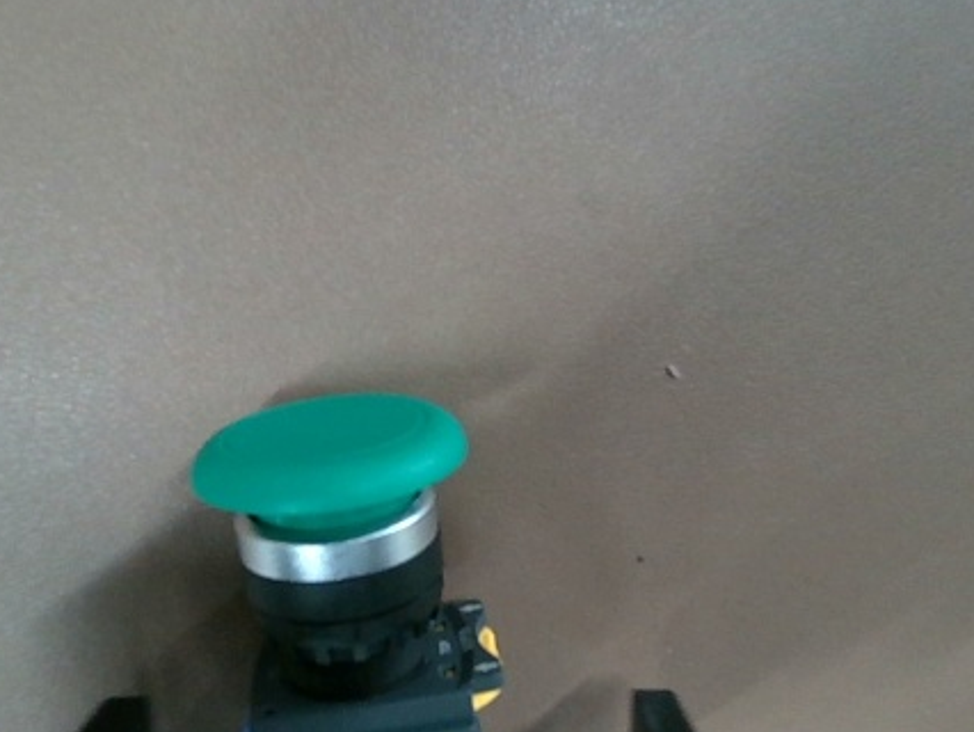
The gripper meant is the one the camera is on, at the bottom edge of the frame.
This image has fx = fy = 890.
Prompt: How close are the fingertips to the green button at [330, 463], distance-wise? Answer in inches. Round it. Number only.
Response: 3

